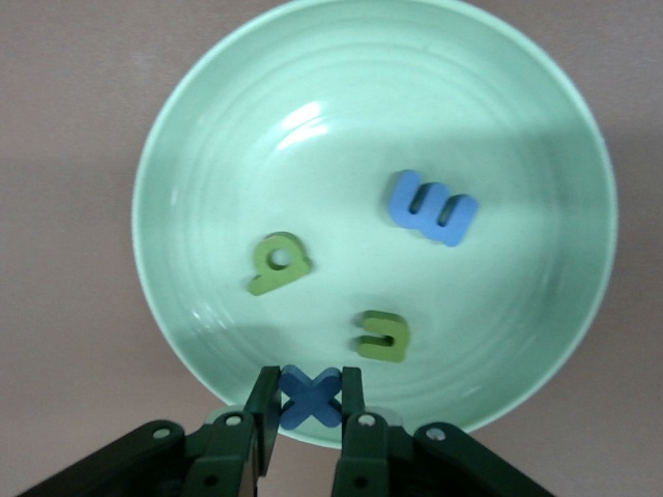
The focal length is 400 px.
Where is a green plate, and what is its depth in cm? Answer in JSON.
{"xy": [188, 154], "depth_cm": 17.4}
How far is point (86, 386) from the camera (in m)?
0.232
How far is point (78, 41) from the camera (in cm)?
17.5
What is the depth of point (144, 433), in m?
0.109
